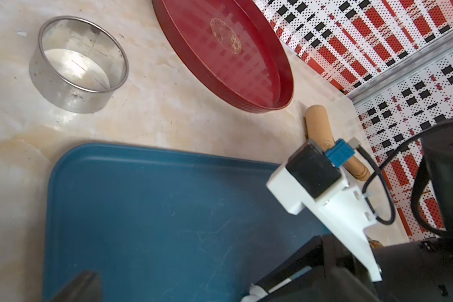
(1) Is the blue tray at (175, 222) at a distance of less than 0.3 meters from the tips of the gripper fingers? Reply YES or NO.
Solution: YES
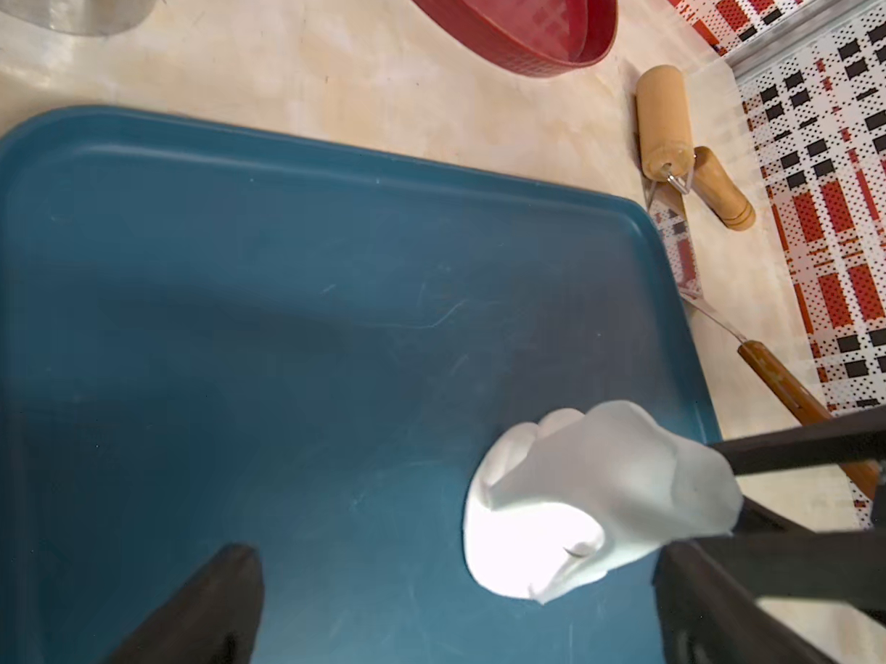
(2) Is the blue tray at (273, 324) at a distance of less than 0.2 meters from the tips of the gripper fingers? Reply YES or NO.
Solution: YES
